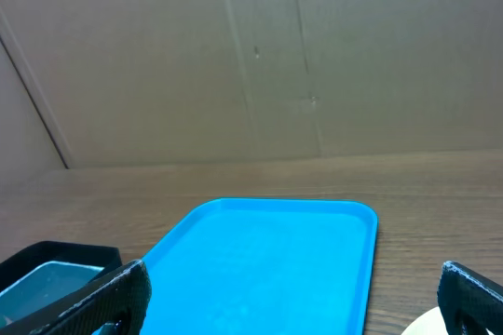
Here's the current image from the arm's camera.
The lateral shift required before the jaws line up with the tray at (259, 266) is 4 centimeters to the left.
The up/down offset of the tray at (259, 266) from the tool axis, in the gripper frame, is 19 centimeters down.
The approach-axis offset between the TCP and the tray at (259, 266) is 21 centimeters.
